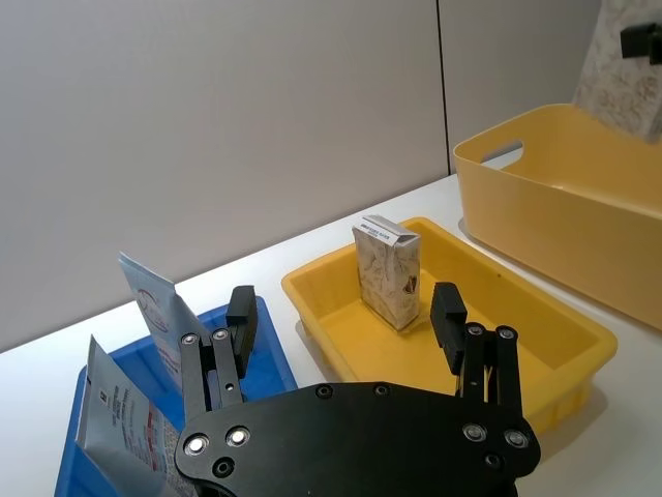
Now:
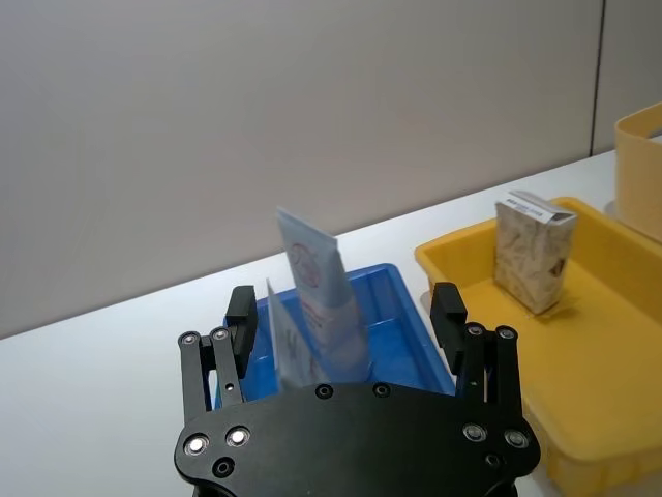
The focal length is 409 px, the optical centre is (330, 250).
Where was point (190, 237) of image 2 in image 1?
[44, 285]
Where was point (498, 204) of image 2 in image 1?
[354, 229]
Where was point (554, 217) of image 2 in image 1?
[400, 240]
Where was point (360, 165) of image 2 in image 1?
[231, 196]
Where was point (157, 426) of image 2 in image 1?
out of view
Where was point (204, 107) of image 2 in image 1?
[46, 144]
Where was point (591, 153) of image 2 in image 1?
[449, 174]
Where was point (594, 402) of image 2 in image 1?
hidden
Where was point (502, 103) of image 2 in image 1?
[363, 131]
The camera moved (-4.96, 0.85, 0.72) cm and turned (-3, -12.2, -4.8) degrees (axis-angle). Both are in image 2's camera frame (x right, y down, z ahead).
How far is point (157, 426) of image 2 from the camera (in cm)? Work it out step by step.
Same point in image 1: out of view, so can't triangulate
Estimated depth ≈ 40.1 cm
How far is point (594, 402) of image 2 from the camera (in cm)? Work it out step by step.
Same point in image 1: hidden, so can't triangulate
Estimated depth ≈ 32.7 cm
